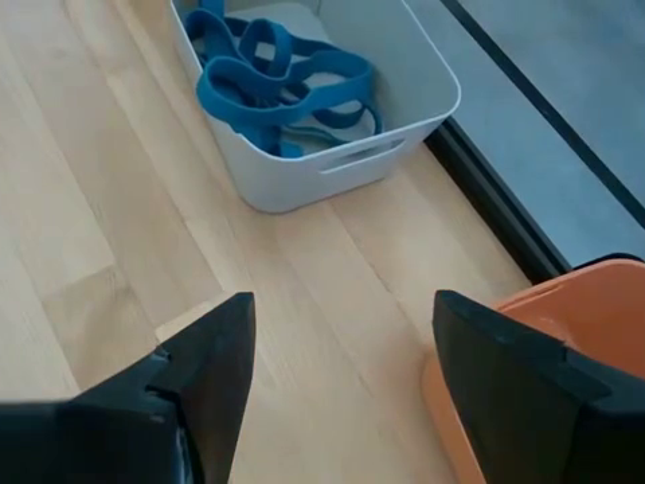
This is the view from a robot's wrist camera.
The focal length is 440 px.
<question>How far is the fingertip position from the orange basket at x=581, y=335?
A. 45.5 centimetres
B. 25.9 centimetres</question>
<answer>B.</answer>
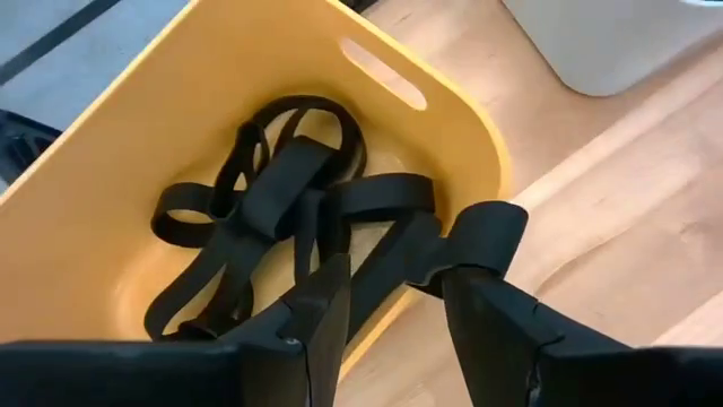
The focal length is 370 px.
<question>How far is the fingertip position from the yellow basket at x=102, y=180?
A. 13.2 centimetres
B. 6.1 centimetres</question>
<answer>A.</answer>
